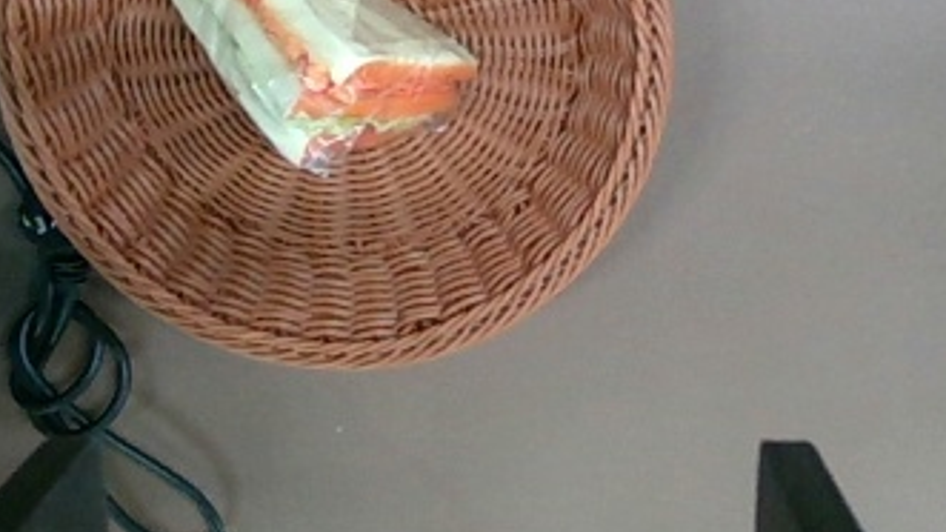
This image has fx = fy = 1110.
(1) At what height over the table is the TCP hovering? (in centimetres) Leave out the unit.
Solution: 37.5
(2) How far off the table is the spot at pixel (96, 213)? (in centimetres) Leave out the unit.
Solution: 4.8
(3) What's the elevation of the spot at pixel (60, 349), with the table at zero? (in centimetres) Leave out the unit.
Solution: 0.0
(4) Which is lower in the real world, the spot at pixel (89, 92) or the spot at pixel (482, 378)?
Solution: spot at pixel (482, 378)
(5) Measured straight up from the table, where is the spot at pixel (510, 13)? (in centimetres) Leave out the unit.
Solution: 1.6
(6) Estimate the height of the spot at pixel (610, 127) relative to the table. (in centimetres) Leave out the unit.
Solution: 4.5
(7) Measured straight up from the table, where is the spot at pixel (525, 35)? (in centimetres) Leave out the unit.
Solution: 1.5
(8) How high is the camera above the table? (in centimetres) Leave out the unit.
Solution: 51.9
